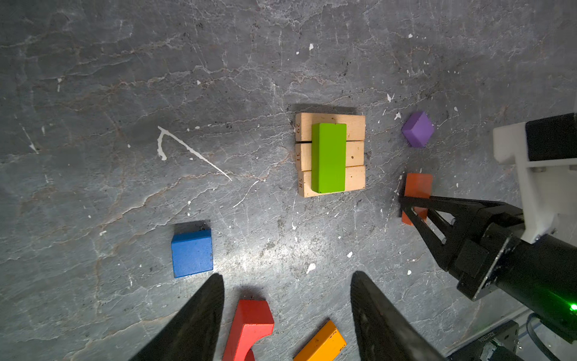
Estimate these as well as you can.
### If this photo were rotated 180 degrees, would the purple cube near (x=417, y=128) end up left of centre?
a) no
b) yes
b)

### If air were blown at the purple cube near (x=417, y=128) from the outside inward toward the photo's middle, which way would the purple cube near (x=417, y=128) be pushed, left or right?
a) left
b) right
a)

### If both were the same real size, which would look smaller in the photo: the purple cube near (x=417, y=128) or the blue block near (x=191, y=245)?
a) the blue block
b) the purple cube
b)

### Starting at the middle of the photo, does the path to the blue block near (x=191, y=245) head towards or away from the right border?
a) away from
b) towards
a)

